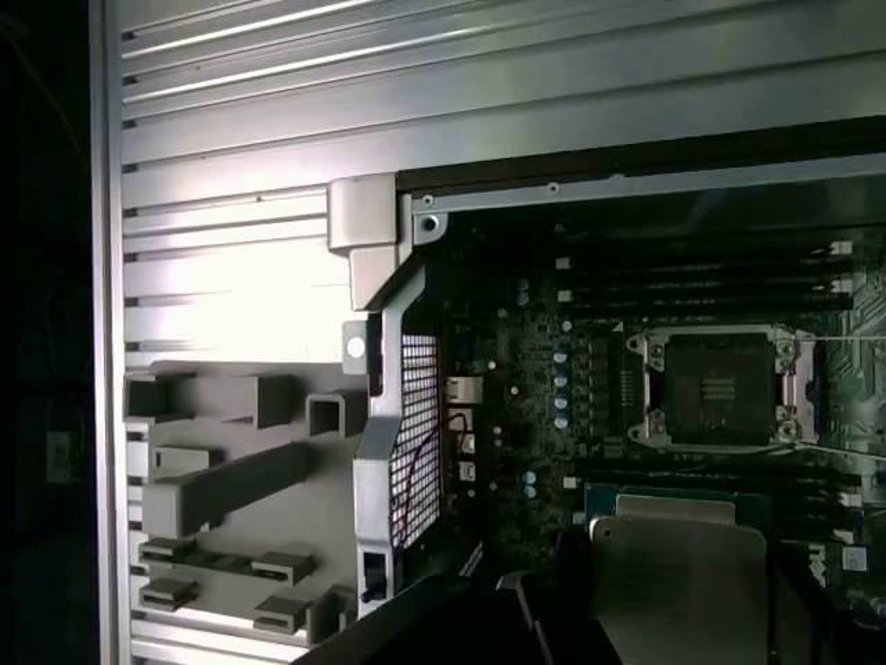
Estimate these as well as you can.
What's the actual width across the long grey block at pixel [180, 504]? ~1.0 in.
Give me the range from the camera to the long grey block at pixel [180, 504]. ~10.1 in.
